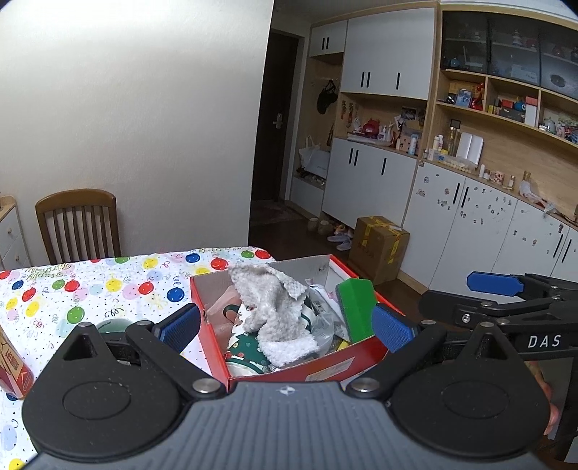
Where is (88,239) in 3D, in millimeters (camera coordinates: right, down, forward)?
(-924, -1, 1020)

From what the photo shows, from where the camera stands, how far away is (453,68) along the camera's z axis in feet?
4.480

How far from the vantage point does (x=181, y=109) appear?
1.053m

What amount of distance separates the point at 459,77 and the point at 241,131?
63.83 inches

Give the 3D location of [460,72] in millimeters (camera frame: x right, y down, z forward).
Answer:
(1205, -1159, 1301)

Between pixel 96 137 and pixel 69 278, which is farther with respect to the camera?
pixel 96 137

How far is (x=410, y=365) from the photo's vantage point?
0.210ft

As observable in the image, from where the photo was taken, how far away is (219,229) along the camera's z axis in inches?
56.08

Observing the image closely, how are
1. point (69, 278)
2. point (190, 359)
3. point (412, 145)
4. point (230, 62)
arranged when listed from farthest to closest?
point (412, 145)
point (230, 62)
point (69, 278)
point (190, 359)

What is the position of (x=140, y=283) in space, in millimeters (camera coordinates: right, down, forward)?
(-313, 93, 517)

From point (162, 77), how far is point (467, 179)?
1803 mm

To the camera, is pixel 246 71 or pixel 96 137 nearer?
pixel 96 137

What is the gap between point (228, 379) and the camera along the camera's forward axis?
248 millimetres

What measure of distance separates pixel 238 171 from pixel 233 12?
84.1cm

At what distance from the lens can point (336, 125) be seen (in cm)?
241.3

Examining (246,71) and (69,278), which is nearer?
(69,278)

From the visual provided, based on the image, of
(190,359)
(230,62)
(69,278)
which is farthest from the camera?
(230,62)

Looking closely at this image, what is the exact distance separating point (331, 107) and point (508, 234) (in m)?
2.282

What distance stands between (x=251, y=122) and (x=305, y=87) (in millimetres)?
1872

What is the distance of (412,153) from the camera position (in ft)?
5.951

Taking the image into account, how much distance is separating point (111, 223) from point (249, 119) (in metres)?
0.820

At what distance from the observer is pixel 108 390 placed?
46 mm

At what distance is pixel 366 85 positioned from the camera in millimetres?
1961
